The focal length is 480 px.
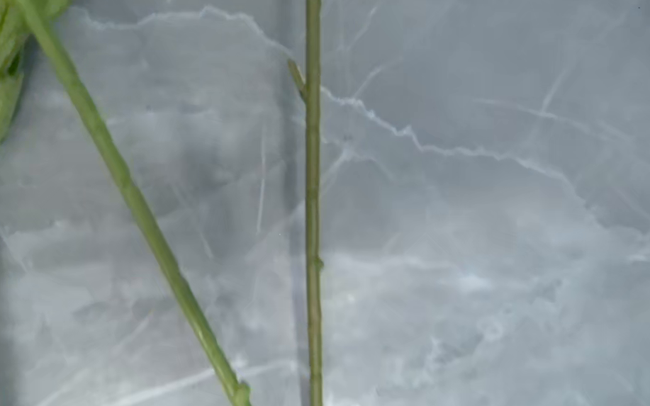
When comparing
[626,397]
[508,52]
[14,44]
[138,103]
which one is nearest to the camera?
[14,44]

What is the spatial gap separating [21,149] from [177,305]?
0.066 metres

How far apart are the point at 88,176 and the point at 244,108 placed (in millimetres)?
52

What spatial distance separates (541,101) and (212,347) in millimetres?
131

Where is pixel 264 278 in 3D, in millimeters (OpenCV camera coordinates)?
(-21, 23, 153)

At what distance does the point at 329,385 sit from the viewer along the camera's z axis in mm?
162

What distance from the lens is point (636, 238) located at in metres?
0.186

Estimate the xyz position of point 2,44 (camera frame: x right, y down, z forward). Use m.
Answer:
(-0.089, -0.041, 0.116)

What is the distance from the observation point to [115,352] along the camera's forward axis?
143mm

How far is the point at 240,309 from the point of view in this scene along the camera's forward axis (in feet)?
0.499

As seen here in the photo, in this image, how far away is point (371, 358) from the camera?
0.165 metres

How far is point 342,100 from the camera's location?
0.156 meters

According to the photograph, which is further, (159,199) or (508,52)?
(508,52)

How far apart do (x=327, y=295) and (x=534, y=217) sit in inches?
2.89

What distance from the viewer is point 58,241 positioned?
0.444 feet

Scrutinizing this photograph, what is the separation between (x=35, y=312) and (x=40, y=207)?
31mm

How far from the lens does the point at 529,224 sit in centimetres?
17.6

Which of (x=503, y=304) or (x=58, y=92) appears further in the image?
(x=503, y=304)

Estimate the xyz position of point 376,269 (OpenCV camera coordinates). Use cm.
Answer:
(1.5, 2.0, 16.3)

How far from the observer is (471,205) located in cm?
17.0

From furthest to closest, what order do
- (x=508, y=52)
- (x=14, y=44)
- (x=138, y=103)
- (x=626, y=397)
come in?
(x=626, y=397) → (x=508, y=52) → (x=138, y=103) → (x=14, y=44)

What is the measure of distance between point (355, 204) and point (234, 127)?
1.79 inches

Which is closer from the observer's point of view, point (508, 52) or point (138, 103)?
point (138, 103)
